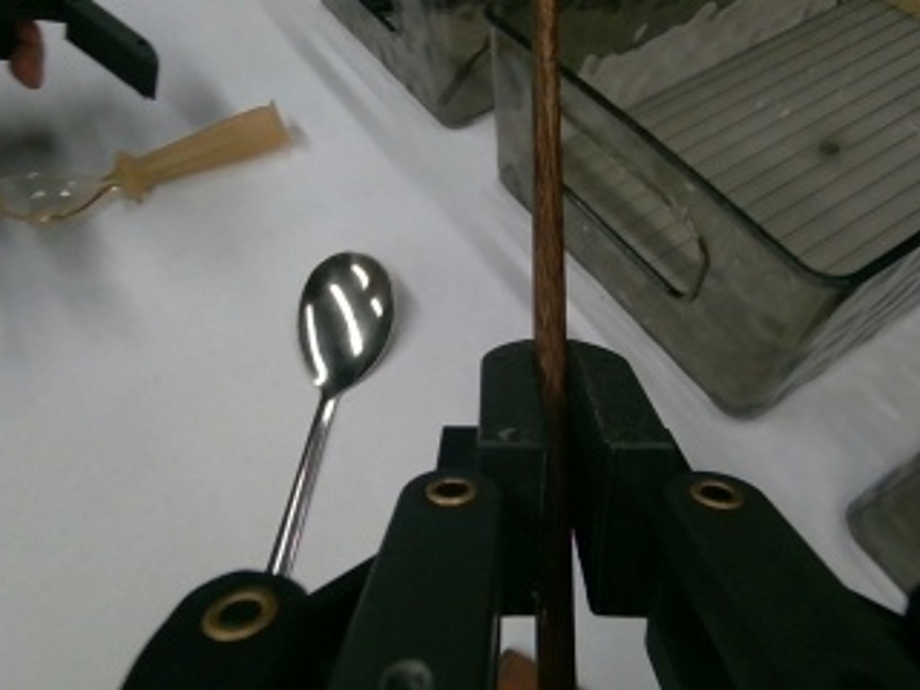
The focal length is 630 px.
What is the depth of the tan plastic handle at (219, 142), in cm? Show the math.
Real size ≈ 7.9 cm
Edges: (114, 182), (281, 119)
Size in the image = √((281 − 114)² + (182 − 119)²) = 178 px
Distance = focal length × real size ÷ size in the image = 630 × 7.9 ÷ 178 = 28.0 cm
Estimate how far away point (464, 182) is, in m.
0.277
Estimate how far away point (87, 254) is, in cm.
27.0
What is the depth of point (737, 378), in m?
0.193
